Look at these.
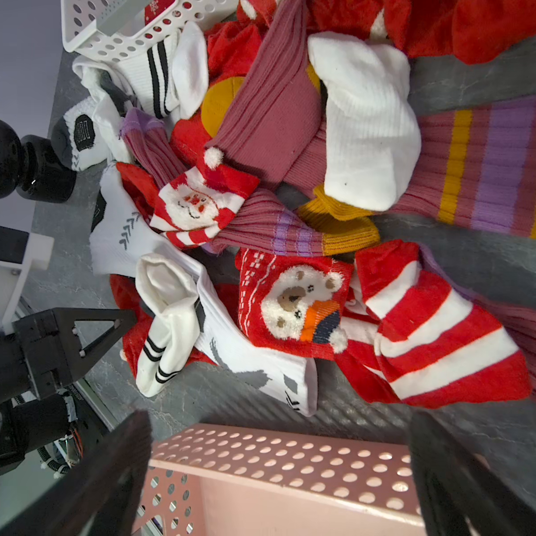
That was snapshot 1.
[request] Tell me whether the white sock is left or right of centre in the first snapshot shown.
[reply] right
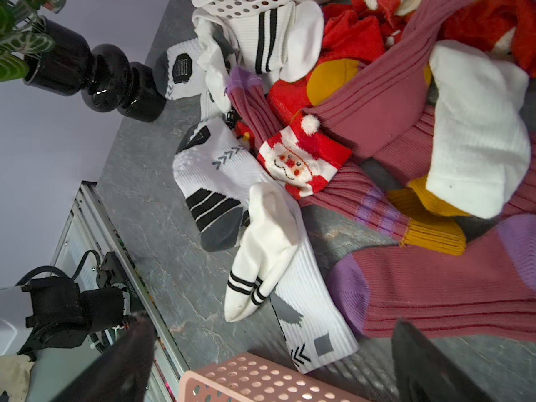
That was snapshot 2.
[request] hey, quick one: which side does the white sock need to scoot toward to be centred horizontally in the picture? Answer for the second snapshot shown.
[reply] left
